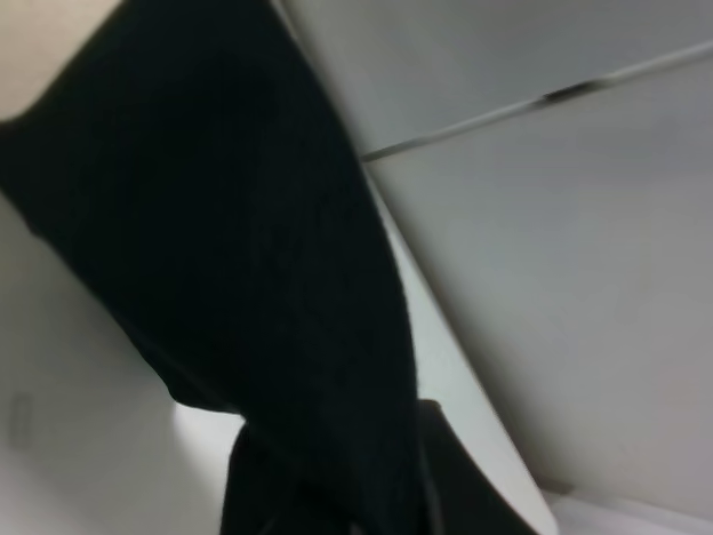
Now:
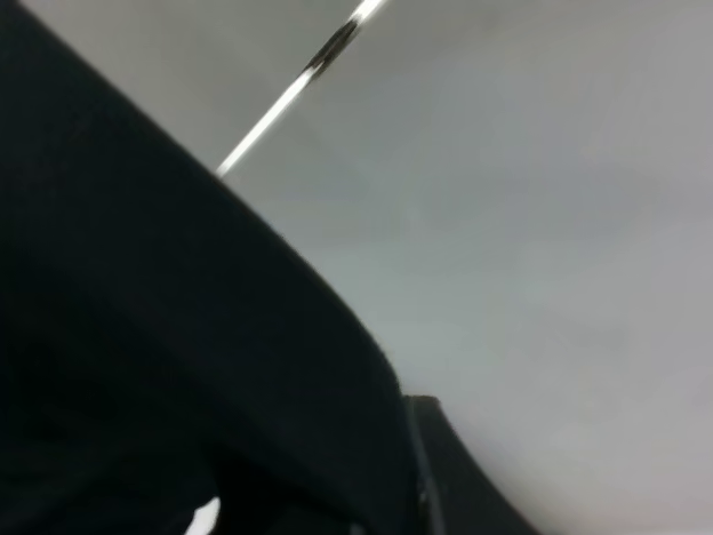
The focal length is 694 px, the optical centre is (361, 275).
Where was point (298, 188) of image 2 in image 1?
[485, 184]
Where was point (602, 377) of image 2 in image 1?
[668, 411]
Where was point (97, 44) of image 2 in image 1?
[374, 21]
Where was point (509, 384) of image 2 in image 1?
[586, 389]
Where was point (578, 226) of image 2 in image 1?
[705, 297]
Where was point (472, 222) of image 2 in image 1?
[619, 262]
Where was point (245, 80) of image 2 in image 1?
[484, 93]
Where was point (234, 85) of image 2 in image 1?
[474, 93]
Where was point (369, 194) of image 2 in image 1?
[543, 211]
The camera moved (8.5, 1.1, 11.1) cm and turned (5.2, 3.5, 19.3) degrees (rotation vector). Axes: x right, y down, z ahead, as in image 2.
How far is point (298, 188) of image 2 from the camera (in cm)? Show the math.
Match in image 1: (485, 184)
Lens distortion: small
Corrected for the turn = (485, 184) rotated by (-5.2, -3.5, -19.3) degrees = (416, 219)
Shift in x = 416 − 298 = 118 px
Pixels from centre = 416 − 361 = 55 px
Depth = (focal length × move right − pixels from centre × move ahead) ÷ shift = (694 × 8.5 − 55 × 11.1) ÷ 118 = (5899 − 610.5) ÷ 118 = 5288.5 ÷ 118 = 44.8 cm
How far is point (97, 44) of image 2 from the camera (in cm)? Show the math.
Match in image 1: (374, 21)
Lens distortion: small
Corrected for the turn = (374, 21) rotated by (-5.2, -3.5, -19.3) degrees = (260, 105)
Shift in x = 260 − 97 = 163 px
Pixels from centre = 260 − 361 = -101 px
Depth = (focal length × move right − pixels from centre × move ahead) ÷ shift = (694 × 8.5 − (-101) × 11.1) ÷ 163 = (5899 − (-1121.1)) ÷ 163 = 7020.1 ÷ 163 = 43.1 cm
